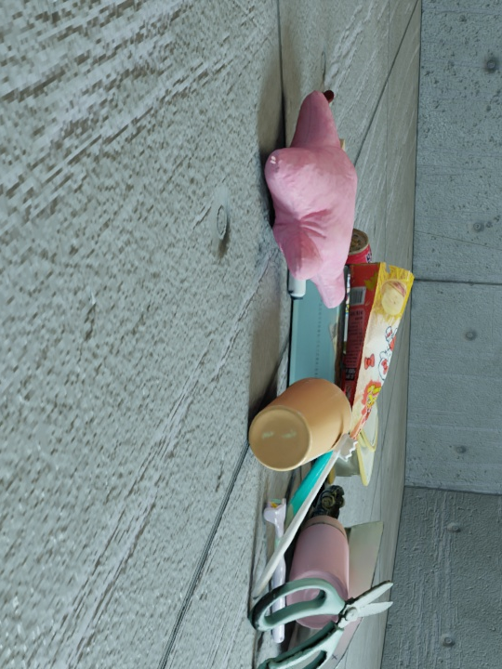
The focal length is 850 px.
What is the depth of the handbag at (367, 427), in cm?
117.4
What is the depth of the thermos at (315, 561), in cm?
97.6
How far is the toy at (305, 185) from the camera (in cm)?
78.8
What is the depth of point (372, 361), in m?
0.914
